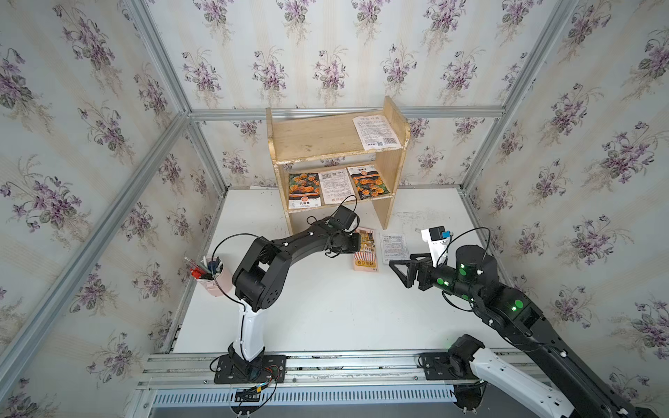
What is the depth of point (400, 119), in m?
0.75
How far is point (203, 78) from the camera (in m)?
0.88
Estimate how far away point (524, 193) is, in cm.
91.0
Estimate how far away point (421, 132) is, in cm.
107.1
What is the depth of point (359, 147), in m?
0.74
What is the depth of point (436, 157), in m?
1.17
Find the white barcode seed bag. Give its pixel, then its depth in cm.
(373, 131), 78.2 cm
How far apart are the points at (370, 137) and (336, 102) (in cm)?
30.3
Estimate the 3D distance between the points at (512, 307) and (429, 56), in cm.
79.4
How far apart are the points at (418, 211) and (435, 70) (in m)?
0.55
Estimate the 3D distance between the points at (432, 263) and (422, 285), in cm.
5.6
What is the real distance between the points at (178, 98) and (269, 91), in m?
0.31
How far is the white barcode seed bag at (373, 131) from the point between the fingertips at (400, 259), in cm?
39.3
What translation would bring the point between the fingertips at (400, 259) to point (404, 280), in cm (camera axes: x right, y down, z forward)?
-1.3, 3.3, -8.3
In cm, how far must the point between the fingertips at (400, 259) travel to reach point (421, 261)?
10.1
